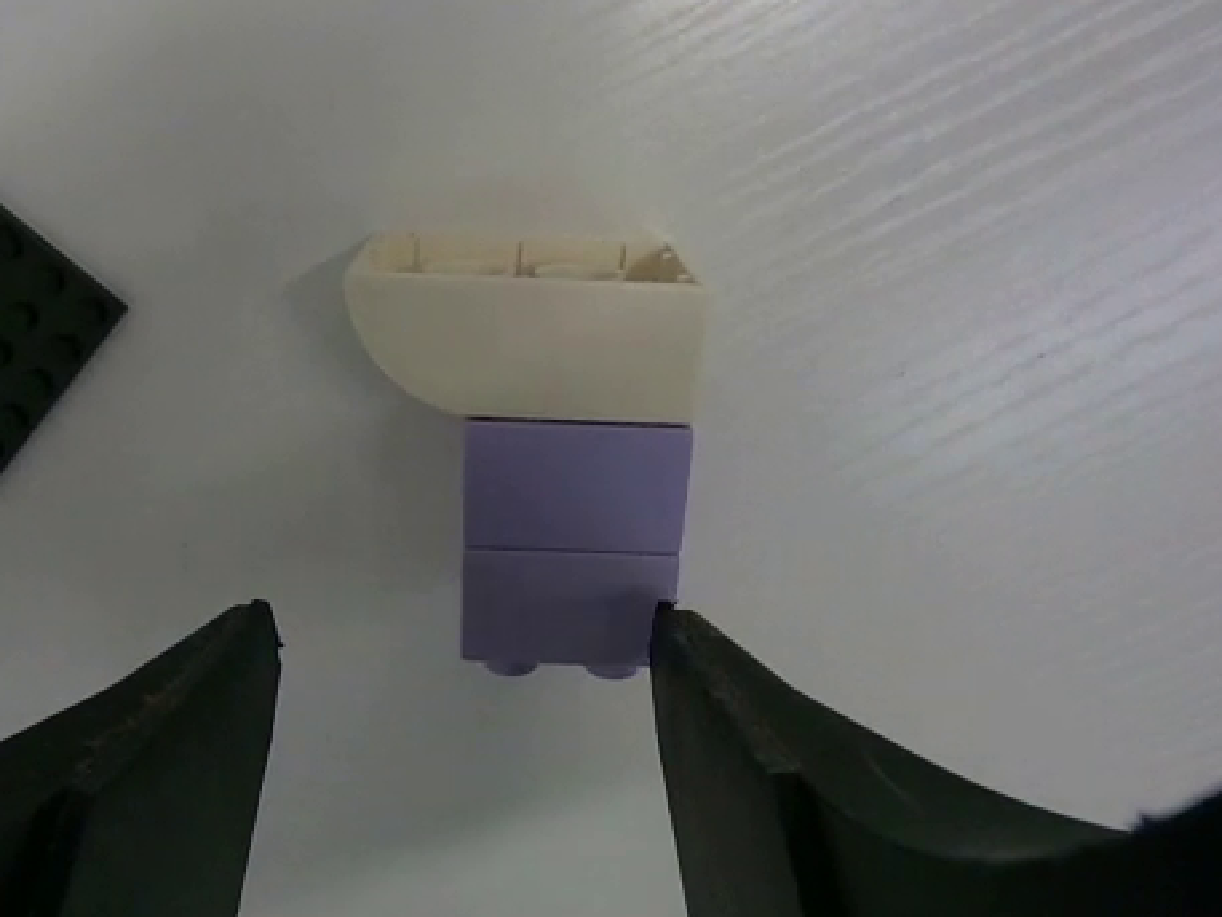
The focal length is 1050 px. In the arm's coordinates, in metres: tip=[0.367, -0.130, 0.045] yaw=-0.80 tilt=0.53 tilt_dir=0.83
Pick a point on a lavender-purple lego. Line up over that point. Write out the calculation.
Lavender-purple lego: pixel (546, 485)
Where the gripper would land: (462, 610)
Error right in the image ≈ 0.012 m
Error up in the image ≈ 0.021 m
Image right, in the arm's axes = (cos(yaw), sin(yaw)) = (cos(-0.80), sin(-0.80)) = (0.697, -0.717)
Image up, in the arm's axes = (-sin(yaw), cos(yaw)) = (0.717, 0.697)
Move = error right · image right + error up · image up = 0.012 · (0.697, -0.717) + 0.021 · (0.717, 0.697) = (0.023, 0.006) m
Target = tip + move = (0.367, -0.130) + (0.023, 0.006) = (0.390, -0.124) m
Distance to move = √(0.023² + 0.006²) = 0.024 m
Lined up before the move (within 0.02 m)? 0.024 ≥ 0.02, so no
